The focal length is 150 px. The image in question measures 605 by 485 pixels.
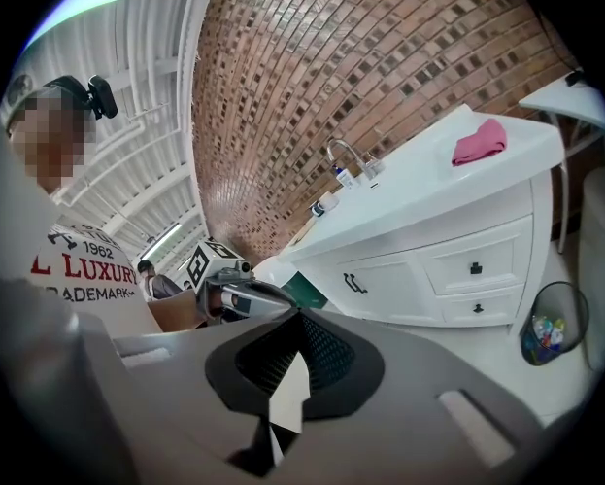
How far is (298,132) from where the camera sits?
800 millimetres

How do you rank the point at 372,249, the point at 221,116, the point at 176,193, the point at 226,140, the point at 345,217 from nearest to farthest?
the point at 372,249, the point at 345,217, the point at 221,116, the point at 226,140, the point at 176,193

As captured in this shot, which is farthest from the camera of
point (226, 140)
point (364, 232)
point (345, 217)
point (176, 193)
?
point (176, 193)

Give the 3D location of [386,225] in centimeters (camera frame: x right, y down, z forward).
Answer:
(20.5, -4.2, 33.1)

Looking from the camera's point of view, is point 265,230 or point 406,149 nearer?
point 406,149

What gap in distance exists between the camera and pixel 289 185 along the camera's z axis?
3.769 feet

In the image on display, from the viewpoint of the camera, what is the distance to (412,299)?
1.696 feet

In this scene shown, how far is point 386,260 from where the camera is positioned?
18.47 inches

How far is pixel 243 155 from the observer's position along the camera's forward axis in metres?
1.216

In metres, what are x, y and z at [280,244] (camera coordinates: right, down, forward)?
(-0.297, 0.026, 1.943)

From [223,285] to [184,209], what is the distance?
4531 mm

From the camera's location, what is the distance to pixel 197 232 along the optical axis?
13.653 feet

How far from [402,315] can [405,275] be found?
34.3 centimetres

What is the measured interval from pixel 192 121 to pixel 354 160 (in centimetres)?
207.4

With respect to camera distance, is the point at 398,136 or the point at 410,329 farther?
the point at 410,329

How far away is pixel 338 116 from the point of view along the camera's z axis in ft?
2.022

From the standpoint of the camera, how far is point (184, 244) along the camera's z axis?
3.955m

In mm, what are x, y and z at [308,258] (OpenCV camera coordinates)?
(30, 81, 764)

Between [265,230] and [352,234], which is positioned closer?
[352,234]

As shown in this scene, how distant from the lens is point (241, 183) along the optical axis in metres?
1.545

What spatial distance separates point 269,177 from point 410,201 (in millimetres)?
1195

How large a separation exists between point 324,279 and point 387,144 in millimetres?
807

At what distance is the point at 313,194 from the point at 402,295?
876mm
